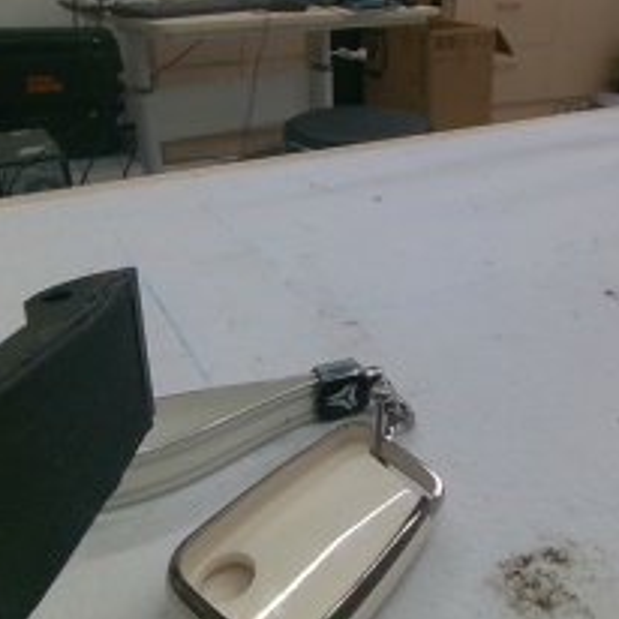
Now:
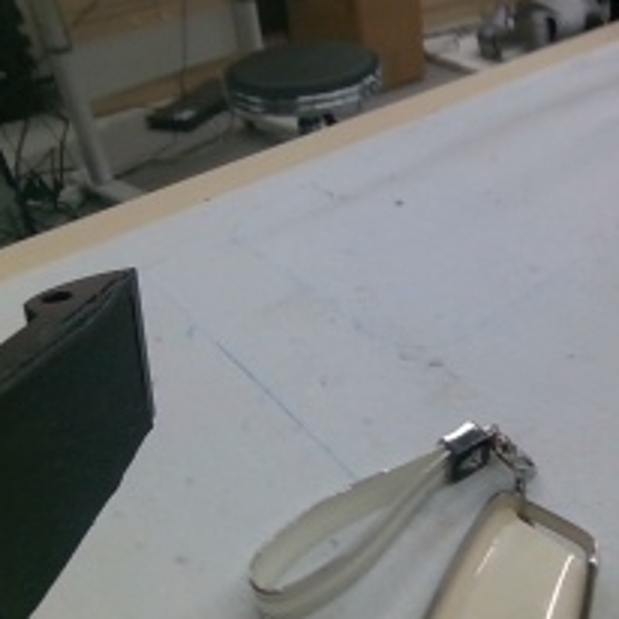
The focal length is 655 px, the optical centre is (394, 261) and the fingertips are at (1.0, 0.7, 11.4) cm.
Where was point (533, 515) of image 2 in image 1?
[387, 454]
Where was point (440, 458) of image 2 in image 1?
[304, 384]
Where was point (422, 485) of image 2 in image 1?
[276, 407]
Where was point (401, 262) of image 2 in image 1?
[356, 242]
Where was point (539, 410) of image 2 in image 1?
[443, 375]
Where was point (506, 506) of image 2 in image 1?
[358, 439]
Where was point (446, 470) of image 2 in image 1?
[311, 401]
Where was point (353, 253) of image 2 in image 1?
[312, 230]
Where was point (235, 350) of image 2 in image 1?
[159, 287]
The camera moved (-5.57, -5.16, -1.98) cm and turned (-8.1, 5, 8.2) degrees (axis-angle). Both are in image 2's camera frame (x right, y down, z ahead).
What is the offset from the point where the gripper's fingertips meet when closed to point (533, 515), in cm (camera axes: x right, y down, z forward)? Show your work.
In image 1: (387, 454)
Lens distortion: small
Without the rotation = (387, 454) rotated by (8.1, -5, -8.2) degrees = (351, 361)
Parallax in x = 351 − 533 = -182 px
Pixels from centre = 351 − 394 = -43 px
Depth = (focal length × move right − pixels from centre × move ahead) ÷ parallax = (655 × (-5.57) − (-43) × (-1.98)) ÷ (-182) = (-3648.35 − 85.14) ÷ (-182) = -3733.49 ÷ (-182) = 20.5 cm
Right of the camera = (x − centre x) × depth ÷ focal length = (533 − 394) × 20.5 ÷ 655 = 4.4 cm
Down from the camera = (y − centre y) × depth ÷ focal length = (515 − 261) × 20.5 ÷ 655 = 7.9 cm
From the fingertips = (right, down, depth) − fingertips = (4.4, 7.9, 20.5) − (1.0, 0.7, 11.4) = (3.4, 7.2, 9.1) cm
Between the fingers? no
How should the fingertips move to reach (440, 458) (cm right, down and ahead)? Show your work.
In image 1: (304, 384)
Lens distortion: small
Without the rotation = (304, 384) rotated by (8.1, -5, -8.2) degrees = (259, 307)
Parallax in x = 259 − 440 = -181 px
Pixels from centre = 259 − 394 = -135 px
Depth = (focal length × move right − pixels from centre × move ahead) ÷ parallax = (655 × (-5.57) − (-135) × (-1.98)) ÷ (-181) = (-3648.35 − 267.3) ÷ (-181) = -3915.65 ÷ (-181) = 21.6 cm
Right of the camera = (x − centre x) × depth ÷ focal length = (440 − 394) × 21.6 ÷ 655 = 1.5 cm
Down from the camera = (y − centre y) × depth ÷ focal length = (458 − 261) × 21.6 ÷ 655 = 6.5 cm
From the fingertips = (right, down, depth) − fingertips = (1.5, 6.5, 21.6) − (1.0, 0.7, 11.4) = (0.5, 5.8, 10.2) cm
Between the fingers? no
